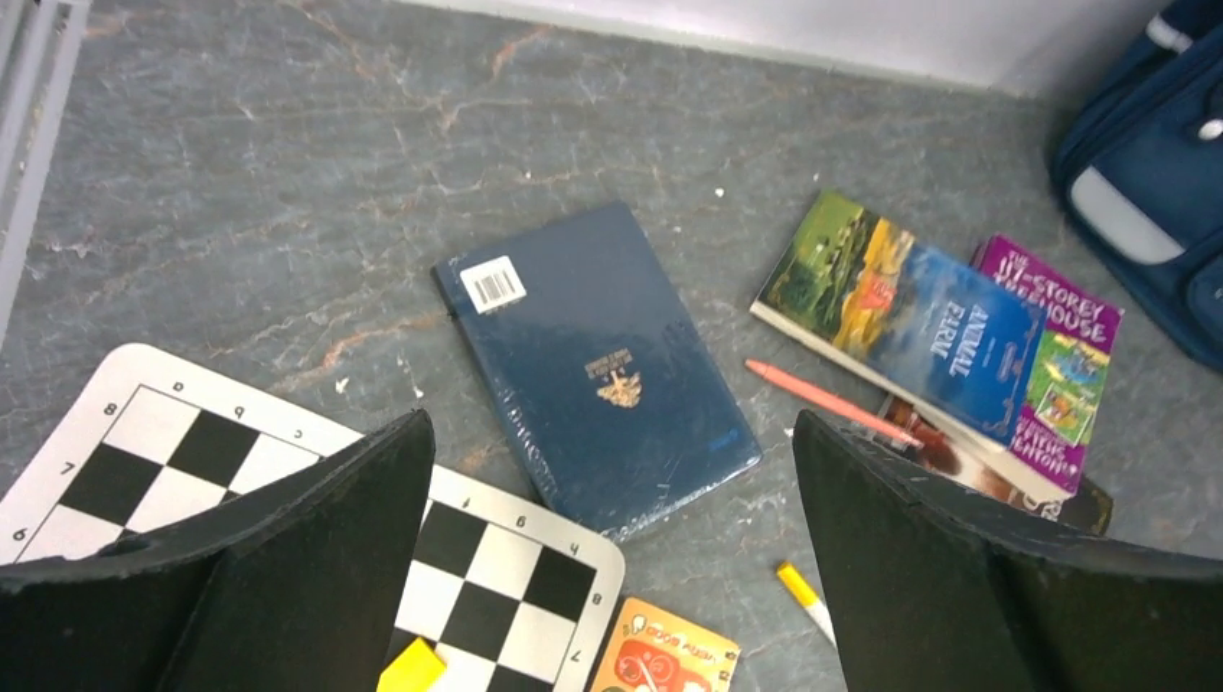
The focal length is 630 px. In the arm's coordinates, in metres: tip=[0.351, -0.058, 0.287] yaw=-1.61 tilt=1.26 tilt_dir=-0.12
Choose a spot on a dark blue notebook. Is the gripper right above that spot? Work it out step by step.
Dark blue notebook: pixel (630, 436)
Spot straight below the gripper: (515, 525)
Gap right in the picture ≈ 0.072 m
Gap up in the picture ≈ 0.058 m
Picture right, in the arm's axes = (cos(yaw), sin(yaw)) = (cos(-1.61), sin(-1.61)) = (-0.039, -0.999)
Picture up, in the arm's axes = (-sin(yaw), cos(yaw)) = (0.999, -0.039)
Move = gap right × picture right + gap up × picture up = 0.072 × (-0.039, -0.999) + 0.058 × (0.999, -0.039) = (0.055, -0.074) m
Target = tip + move = (0.351, -0.058) + (0.055, -0.074) = (0.406, -0.132) m
Length of the move = √(0.055² + (-0.074)²) = 0.092 m
Lined up (within 0.02 m)? 0.092 ≥ 0.02, so no
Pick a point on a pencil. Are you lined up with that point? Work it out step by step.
Pencil: pixel (804, 389)
Spot straight below the gripper: (515, 525)
Gap right in the picture ≈ 0.208 m
Gap up in the picture ≈ 0.101 m
Picture right, in the arm's axes = (cos(yaw), sin(yaw)) = (cos(-1.61), sin(-1.61)) = (-0.039, -0.999)
Picture up, in the arm's axes = (-sin(yaw), cos(yaw)) = (0.999, -0.039)
Move = gap right × picture right + gap up × picture up = 0.208 × (-0.039, -0.999) + 0.101 × (0.999, -0.039) = (0.093, -0.212) m
Target = tip + move = (0.351, -0.058) + (0.093, -0.212) = (0.444, -0.270) m
Length of the move = √(0.093² + (-0.212)²) = 0.232 m
Lined up (within 0.02 m)? 0.232 ≥ 0.02, so no
